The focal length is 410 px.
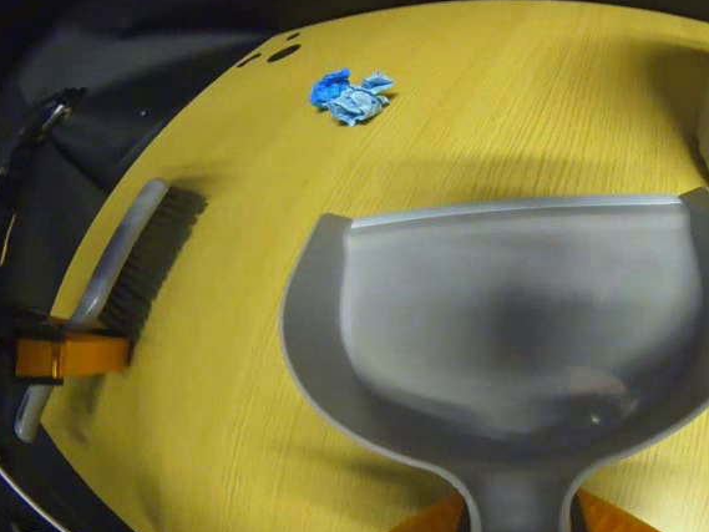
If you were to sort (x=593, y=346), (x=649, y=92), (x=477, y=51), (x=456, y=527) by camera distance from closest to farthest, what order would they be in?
(x=456, y=527) → (x=593, y=346) → (x=649, y=92) → (x=477, y=51)

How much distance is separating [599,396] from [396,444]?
8.4 centimetres

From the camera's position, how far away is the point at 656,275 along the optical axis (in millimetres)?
134

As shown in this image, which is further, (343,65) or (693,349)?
(343,65)

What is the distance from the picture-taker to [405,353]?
0.571 ft

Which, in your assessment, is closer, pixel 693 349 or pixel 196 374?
pixel 693 349

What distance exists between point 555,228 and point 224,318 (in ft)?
0.69

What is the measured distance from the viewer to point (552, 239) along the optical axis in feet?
0.54

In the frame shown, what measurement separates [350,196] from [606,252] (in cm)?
16.2

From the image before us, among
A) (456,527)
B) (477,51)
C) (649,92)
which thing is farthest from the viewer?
(477,51)

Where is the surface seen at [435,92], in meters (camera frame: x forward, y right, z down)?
(0.288, 0.050, -0.157)

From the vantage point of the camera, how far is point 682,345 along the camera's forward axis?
0.381 feet

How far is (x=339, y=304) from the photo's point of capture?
19.6 cm

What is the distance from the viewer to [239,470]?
20.2 centimetres

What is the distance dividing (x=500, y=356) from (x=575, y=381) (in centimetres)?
3.4

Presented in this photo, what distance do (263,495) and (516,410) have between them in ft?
0.50

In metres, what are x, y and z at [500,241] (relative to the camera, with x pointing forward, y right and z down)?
(0.174, 0.066, -0.014)

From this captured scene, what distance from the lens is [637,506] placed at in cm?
9.9

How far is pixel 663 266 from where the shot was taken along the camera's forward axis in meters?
0.13

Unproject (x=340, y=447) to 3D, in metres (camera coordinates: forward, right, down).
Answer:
(0.180, -0.013, 0.098)

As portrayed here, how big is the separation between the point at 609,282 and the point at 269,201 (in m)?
0.24

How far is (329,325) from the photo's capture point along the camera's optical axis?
0.19 meters

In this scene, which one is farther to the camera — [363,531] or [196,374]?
[196,374]
